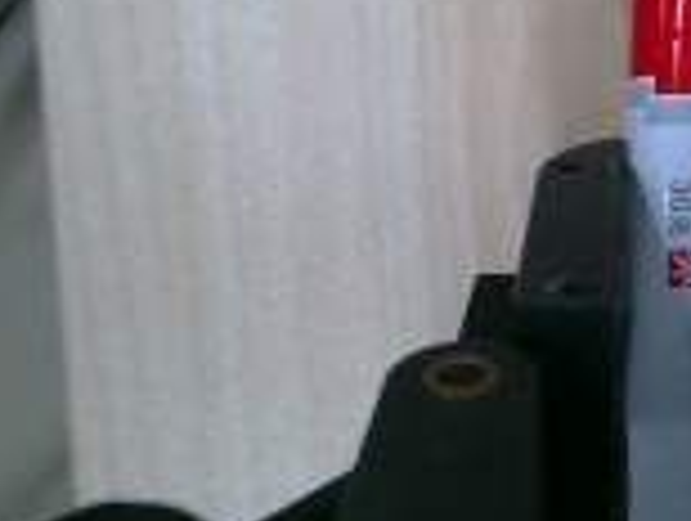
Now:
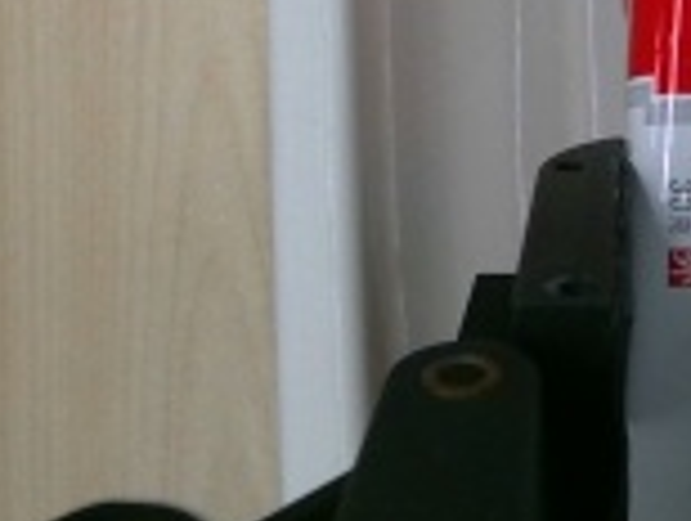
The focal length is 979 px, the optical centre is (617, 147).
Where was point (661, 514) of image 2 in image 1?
moved
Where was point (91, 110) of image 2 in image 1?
out of view
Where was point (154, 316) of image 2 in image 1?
out of view
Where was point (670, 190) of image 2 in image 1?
moved
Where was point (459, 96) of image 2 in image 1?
out of view
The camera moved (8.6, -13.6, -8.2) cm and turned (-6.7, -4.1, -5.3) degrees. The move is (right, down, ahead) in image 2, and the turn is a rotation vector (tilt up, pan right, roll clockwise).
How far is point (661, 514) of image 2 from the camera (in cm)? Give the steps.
In image 1: it moved, so can't triangulate
Estimated depth ~ 8.0 cm
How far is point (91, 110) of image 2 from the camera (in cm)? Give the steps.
In image 1: out of view, so can't triangulate
Estimated depth ~ 21.6 cm
